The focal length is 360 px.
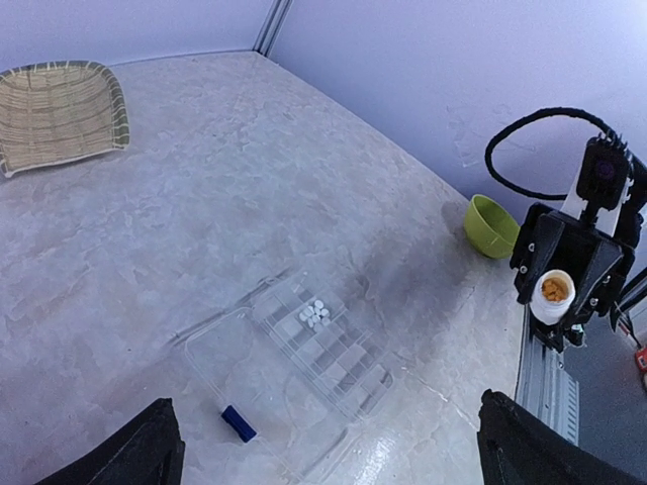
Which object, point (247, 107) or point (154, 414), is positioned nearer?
point (154, 414)

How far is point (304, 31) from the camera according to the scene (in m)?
0.711

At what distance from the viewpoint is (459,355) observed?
1.129ft

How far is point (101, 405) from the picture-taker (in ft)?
0.580

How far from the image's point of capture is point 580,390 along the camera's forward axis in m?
0.391

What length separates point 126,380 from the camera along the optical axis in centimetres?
19.6

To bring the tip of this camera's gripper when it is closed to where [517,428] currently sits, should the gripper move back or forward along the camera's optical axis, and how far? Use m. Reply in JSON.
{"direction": "back", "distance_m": 0.023}

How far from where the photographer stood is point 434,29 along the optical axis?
0.588 metres

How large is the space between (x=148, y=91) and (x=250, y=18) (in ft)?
1.201

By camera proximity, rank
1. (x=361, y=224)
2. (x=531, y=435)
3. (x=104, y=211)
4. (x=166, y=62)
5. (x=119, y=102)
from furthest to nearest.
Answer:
(x=166, y=62) → (x=361, y=224) → (x=119, y=102) → (x=104, y=211) → (x=531, y=435)

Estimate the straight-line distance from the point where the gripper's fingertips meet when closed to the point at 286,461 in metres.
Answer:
0.150

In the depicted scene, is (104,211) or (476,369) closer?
(104,211)

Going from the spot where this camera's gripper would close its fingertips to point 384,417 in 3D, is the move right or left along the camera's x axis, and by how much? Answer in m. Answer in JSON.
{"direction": "right", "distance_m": 0.047}

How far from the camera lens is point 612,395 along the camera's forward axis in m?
0.420

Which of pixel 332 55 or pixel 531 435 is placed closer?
pixel 531 435

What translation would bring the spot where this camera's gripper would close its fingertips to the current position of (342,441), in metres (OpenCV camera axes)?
(0.012, 0.093, 0.138)

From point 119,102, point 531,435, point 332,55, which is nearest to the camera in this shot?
point 531,435

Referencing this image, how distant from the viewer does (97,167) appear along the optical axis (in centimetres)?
30.0

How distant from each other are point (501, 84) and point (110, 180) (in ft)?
2.153

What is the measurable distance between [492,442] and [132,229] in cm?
29.4

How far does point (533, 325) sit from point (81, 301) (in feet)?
1.724

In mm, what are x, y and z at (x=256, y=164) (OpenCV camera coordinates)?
(-81, -94, 414)

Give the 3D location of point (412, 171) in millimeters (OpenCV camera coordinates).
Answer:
(153, -125, 599)

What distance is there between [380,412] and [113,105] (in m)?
0.404

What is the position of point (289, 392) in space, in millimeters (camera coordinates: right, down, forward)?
(-25, 109, 244)

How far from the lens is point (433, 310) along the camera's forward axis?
1.227ft

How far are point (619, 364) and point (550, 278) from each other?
583 millimetres
